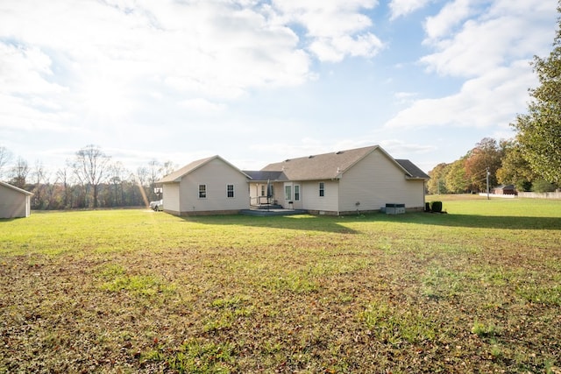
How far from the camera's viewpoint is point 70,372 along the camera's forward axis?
12.5 feet

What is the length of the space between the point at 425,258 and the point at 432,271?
1539mm

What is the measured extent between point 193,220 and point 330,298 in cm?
1735

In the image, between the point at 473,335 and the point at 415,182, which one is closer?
the point at 473,335

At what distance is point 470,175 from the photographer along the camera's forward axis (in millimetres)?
78750

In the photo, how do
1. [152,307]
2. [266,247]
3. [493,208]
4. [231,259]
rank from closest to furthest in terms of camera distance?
1. [152,307]
2. [231,259]
3. [266,247]
4. [493,208]

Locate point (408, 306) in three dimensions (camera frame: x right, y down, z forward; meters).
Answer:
(2.26, 2.11, 5.74)

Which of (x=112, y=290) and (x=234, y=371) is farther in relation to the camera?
(x=112, y=290)

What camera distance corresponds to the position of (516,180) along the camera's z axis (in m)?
62.8

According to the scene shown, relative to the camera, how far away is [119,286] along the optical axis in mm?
6883

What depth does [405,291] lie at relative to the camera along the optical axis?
6531 mm

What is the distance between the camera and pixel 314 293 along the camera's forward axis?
6367 mm

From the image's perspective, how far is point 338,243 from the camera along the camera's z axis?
38.8 feet

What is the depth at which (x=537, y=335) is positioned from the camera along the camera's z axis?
15.3 feet

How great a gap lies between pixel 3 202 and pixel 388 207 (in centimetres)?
2924

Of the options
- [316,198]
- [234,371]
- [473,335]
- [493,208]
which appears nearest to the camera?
[234,371]

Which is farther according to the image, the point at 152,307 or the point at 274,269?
the point at 274,269

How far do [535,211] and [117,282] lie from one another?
3119 cm

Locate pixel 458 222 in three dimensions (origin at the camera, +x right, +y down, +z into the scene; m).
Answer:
(10.75, 2.11, 19.56)

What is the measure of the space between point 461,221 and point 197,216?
1803cm

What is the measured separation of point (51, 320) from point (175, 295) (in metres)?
1.98

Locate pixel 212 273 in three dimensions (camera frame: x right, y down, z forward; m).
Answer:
(-1.64, 2.10, 7.85)

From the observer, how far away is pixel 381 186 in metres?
25.2
